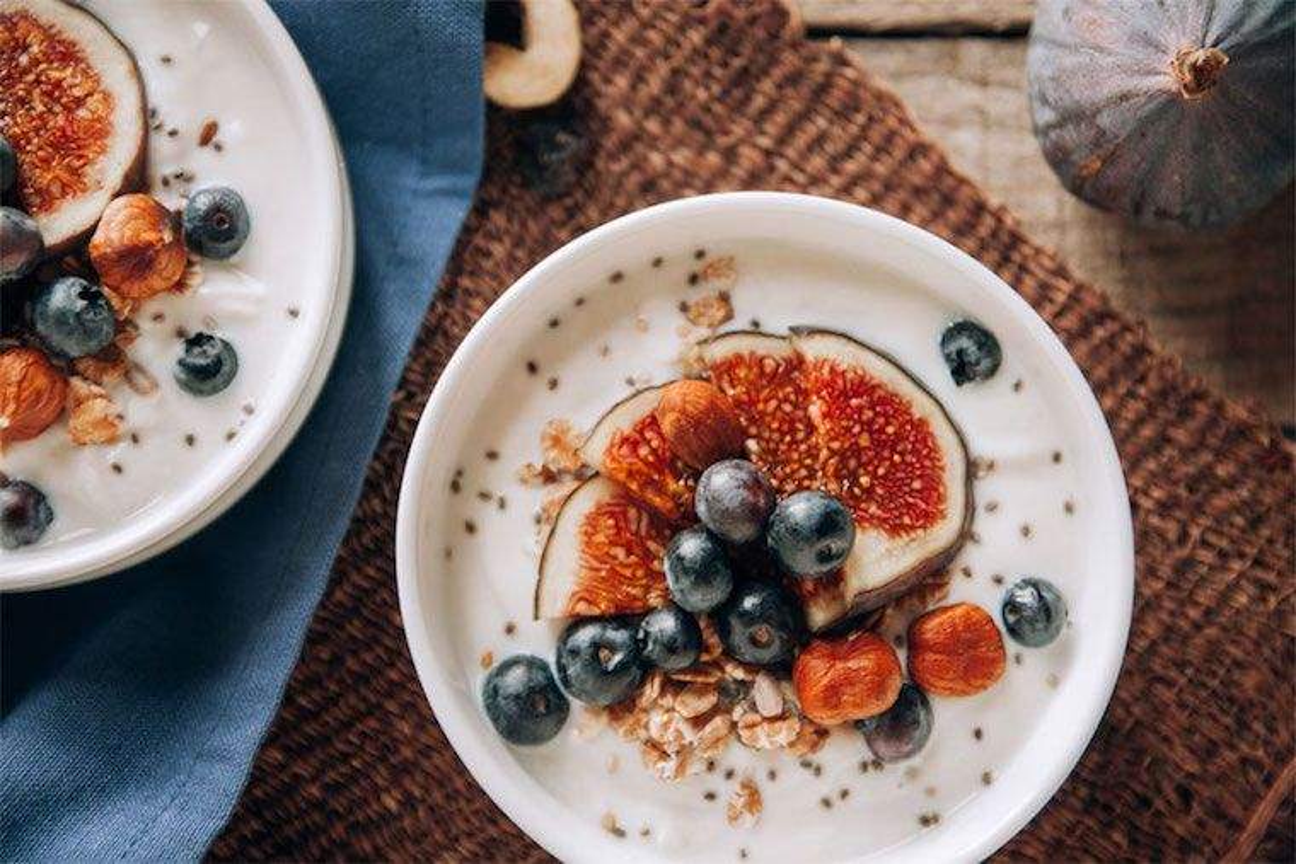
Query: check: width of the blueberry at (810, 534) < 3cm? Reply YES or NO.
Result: YES.
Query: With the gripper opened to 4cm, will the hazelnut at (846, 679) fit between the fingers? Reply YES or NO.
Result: YES.
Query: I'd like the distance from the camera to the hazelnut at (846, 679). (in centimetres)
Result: 34.0cm.
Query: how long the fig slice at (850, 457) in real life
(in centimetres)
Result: 4.5cm.
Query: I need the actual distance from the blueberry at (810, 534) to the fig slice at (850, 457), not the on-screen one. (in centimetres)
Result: 2.3cm.
